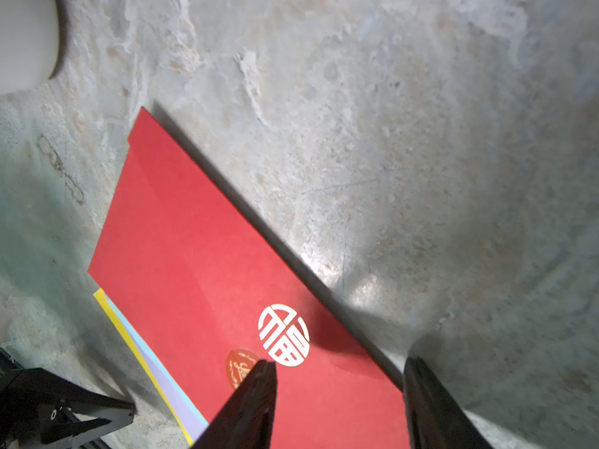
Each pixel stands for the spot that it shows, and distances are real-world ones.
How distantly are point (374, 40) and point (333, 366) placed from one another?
0.112 metres

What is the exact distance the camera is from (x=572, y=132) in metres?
0.054

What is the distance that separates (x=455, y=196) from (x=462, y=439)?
0.057 m

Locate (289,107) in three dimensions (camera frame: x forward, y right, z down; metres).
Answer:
(0.092, -0.003, -0.038)

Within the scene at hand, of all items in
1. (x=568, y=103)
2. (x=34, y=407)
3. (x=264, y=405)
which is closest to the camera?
(x=568, y=103)

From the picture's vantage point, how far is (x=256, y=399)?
0.082 meters

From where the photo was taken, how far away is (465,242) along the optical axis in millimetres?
73

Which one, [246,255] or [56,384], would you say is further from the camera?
[56,384]

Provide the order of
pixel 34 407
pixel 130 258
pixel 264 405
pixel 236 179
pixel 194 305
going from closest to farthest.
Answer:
1. pixel 264 405
2. pixel 236 179
3. pixel 194 305
4. pixel 130 258
5. pixel 34 407

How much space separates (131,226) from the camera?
0.527 ft

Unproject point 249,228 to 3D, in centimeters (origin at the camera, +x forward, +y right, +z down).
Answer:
(11.5, -2.0, 0.2)

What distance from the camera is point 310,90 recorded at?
0.086 m

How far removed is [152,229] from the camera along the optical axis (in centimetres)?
15.1

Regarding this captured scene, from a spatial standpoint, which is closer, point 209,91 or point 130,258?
point 209,91

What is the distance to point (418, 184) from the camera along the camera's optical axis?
0.076 meters

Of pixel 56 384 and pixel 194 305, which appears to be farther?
pixel 56 384

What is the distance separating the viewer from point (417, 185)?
0.076 metres

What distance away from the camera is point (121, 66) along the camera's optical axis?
13.1 cm

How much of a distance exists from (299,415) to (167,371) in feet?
0.336

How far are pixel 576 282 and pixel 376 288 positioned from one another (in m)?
0.056

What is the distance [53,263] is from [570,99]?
0.314 meters

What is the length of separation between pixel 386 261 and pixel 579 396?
0.066 metres

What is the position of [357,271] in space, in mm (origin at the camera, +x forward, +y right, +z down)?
(94, 22, 16)
